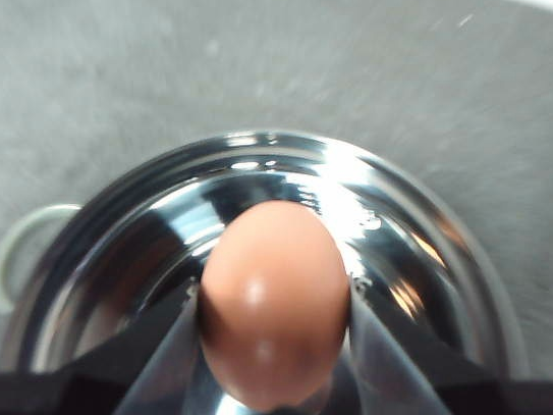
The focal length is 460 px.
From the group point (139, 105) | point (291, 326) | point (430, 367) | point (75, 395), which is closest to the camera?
point (75, 395)

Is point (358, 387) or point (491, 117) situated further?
point (491, 117)

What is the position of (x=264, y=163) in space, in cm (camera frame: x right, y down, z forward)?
(-0.6, -2.3, 24.3)

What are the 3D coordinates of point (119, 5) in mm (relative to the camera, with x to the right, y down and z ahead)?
(-181, -233, 531)

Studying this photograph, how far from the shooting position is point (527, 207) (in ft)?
1.191

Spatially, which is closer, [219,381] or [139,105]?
[219,381]

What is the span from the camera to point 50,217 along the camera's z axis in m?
0.276

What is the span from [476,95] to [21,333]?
15.47 inches

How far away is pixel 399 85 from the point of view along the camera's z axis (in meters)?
0.431

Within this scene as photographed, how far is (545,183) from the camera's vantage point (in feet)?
1.214

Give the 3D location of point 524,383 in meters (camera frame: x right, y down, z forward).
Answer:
(0.032, 0.023, 0.059)

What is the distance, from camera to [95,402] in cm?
6.7

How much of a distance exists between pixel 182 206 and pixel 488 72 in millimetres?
328

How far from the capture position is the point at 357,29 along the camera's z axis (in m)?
0.470

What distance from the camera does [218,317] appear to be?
0.114 meters

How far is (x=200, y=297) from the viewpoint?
0.120 meters

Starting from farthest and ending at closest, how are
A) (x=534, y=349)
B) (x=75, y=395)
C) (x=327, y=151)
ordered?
(x=534, y=349) > (x=327, y=151) > (x=75, y=395)

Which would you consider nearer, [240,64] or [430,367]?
[430,367]

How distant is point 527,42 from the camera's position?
43.4cm

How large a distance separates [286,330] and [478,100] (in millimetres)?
373

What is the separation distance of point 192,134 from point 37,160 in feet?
0.501

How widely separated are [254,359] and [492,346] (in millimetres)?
142

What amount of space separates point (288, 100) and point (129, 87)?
0.167 m
